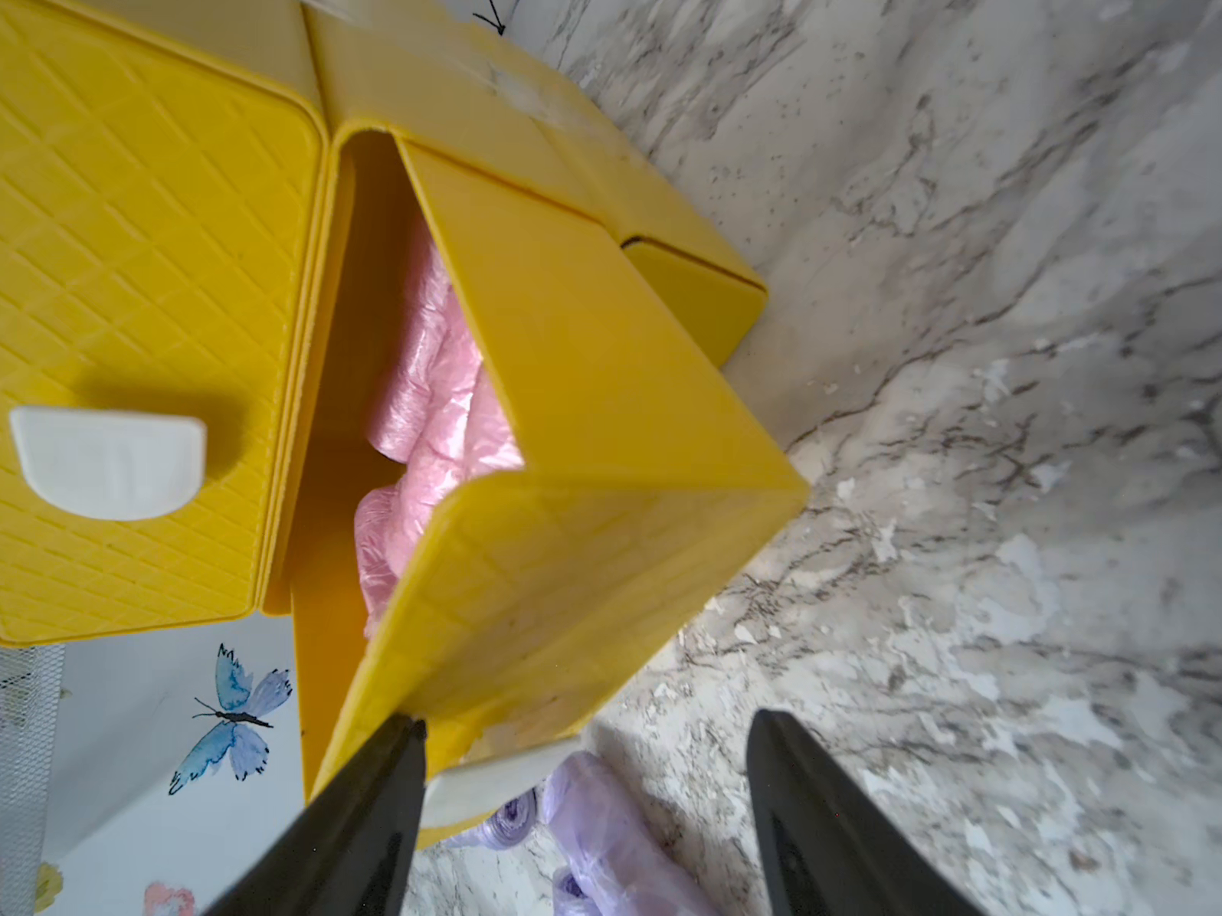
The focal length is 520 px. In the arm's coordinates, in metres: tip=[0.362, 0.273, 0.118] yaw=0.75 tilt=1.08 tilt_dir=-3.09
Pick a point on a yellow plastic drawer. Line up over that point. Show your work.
Yellow plastic drawer: at (80, 161)
Spot straight below the gripper: (873, 663)
Error right in the image ≈ -0.036 m
Error up in the image ≈ 0.096 m
Image right, in the arm's axes = (cos(yaw), sin(yaw)) = (cos(0.75), sin(0.75)) = (0.732, 0.682)
Image up, in the arm's axes = (-sin(yaw), cos(yaw)) = (-0.682, 0.732)
Move = error right × image right + error up × image up = -0.036 × (0.732, 0.682) + 0.096 × (-0.682, 0.732) = (-0.092, 0.046) m
Goal = tip + move = (0.362, 0.273) + (-0.092, 0.046) = (0.270, 0.319) m
Distance to move = √((-0.092)² + 0.046²) = 0.103 m
Lined up before moving (within 0.02 m)? 0.103 ≥ 0.02, so no
